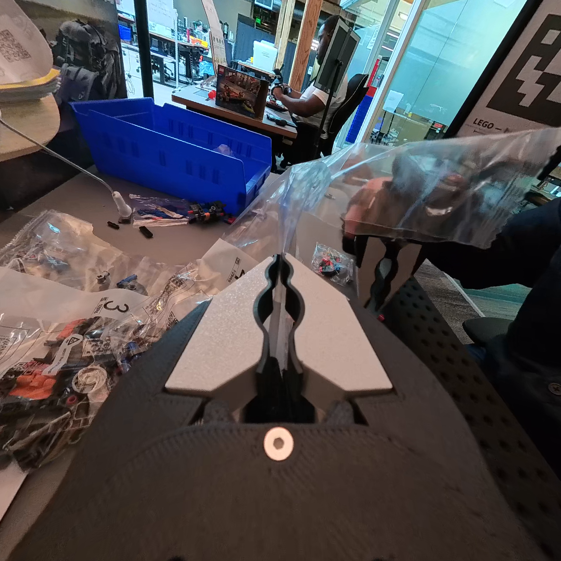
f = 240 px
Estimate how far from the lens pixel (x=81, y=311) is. about 22 centimetres
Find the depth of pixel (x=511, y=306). about 195 centimetres
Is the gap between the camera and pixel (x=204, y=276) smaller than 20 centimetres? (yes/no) no
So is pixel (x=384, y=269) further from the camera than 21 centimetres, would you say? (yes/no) yes
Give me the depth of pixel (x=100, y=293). about 23 centimetres
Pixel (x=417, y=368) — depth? about 7 centimetres
